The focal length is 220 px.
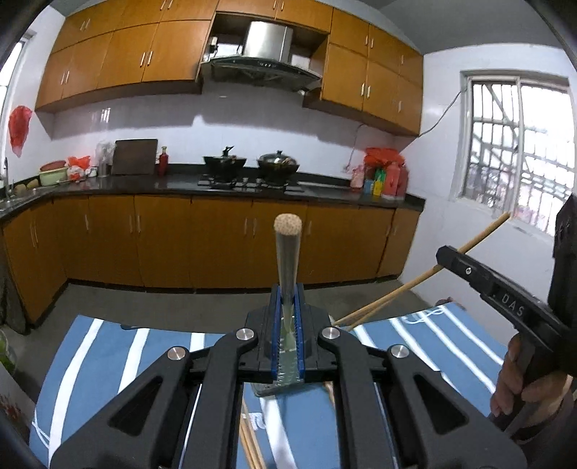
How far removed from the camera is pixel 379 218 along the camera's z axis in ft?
5.51

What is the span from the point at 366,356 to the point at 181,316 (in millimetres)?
1450

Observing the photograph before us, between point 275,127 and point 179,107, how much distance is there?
0.83 metres

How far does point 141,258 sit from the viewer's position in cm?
124.0

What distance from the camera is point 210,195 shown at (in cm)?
125.0

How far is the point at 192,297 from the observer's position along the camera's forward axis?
143.7cm

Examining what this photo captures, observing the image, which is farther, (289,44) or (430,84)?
(430,84)

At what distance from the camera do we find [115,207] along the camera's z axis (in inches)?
42.16

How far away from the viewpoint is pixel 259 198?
4.423 feet

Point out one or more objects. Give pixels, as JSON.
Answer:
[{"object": "wooden chopstick", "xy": [287, 249]}, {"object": "window", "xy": [519, 144]}]

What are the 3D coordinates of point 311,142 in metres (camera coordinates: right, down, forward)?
(0.212, -0.817, 1.870)

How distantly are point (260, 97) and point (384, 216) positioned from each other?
1.42 m

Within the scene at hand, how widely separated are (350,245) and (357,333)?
124.7 centimetres

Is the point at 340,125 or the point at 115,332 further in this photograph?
the point at 340,125

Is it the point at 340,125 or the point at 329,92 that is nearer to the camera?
the point at 329,92

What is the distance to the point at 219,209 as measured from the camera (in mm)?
1296

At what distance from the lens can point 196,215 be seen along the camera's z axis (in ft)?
4.16

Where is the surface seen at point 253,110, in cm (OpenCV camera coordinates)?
(-28.1, -102.3, 163.1)
